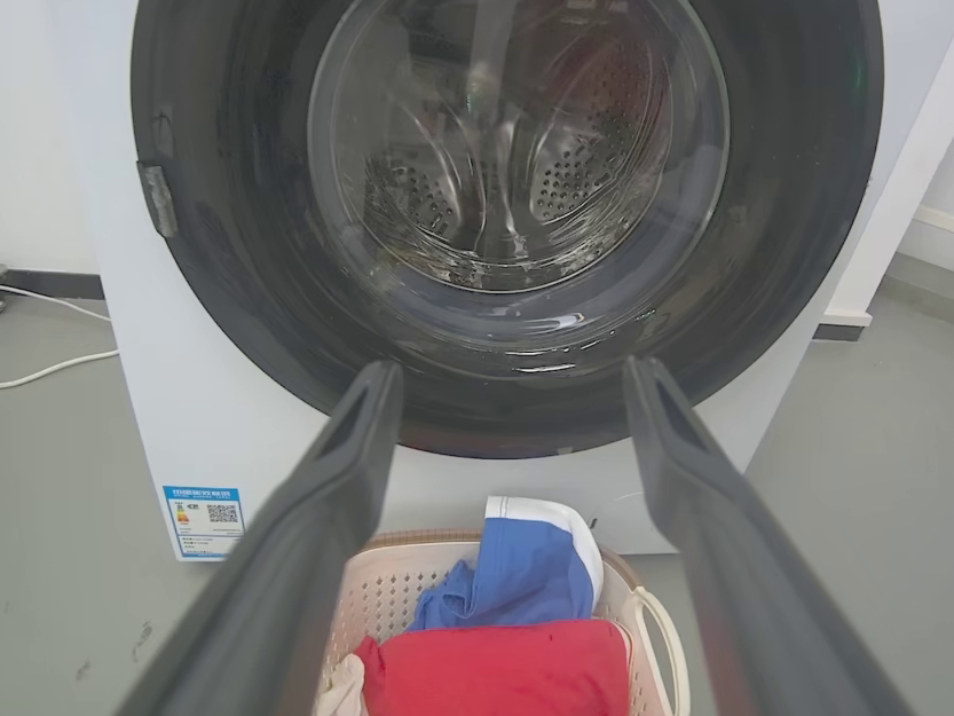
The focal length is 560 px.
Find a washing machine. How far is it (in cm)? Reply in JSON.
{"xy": [474, 159], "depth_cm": 44.7}
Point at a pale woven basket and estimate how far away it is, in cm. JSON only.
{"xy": [402, 563], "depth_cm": 52.8}
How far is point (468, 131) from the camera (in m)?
0.434
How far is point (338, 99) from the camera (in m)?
0.392
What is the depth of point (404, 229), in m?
0.467
